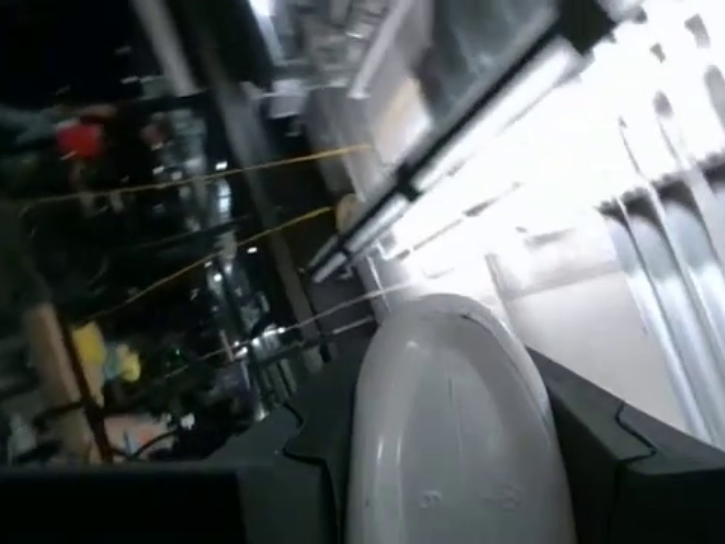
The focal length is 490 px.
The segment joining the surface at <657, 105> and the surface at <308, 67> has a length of 3.3 m.
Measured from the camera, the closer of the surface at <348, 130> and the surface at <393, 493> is the surface at <393, 493>.
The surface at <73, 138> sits 4.4 m from the camera.
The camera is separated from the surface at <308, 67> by 4.1 m.
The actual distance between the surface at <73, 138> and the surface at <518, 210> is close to 3.9 m.
